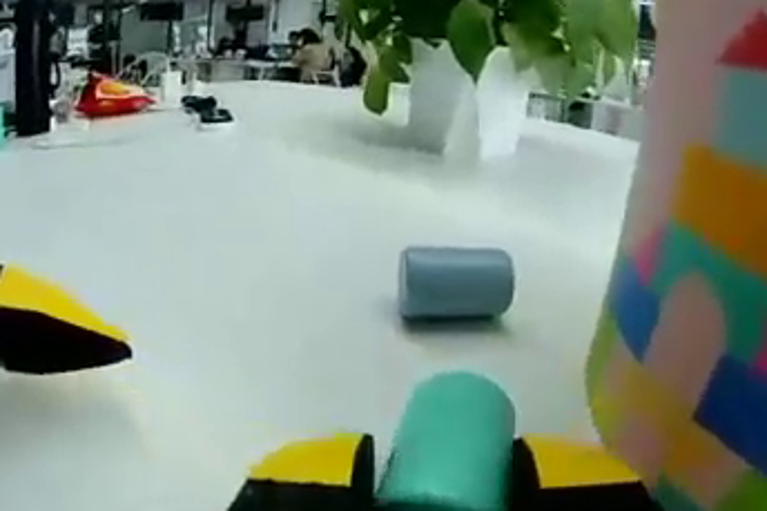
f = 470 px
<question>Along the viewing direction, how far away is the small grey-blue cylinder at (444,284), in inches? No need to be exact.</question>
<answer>I'd estimate 7 in.</answer>
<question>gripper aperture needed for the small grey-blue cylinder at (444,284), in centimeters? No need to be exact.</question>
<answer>3 cm</answer>
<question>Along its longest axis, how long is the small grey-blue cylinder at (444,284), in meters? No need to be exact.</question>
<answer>Best guess, 0.05 m.</answer>
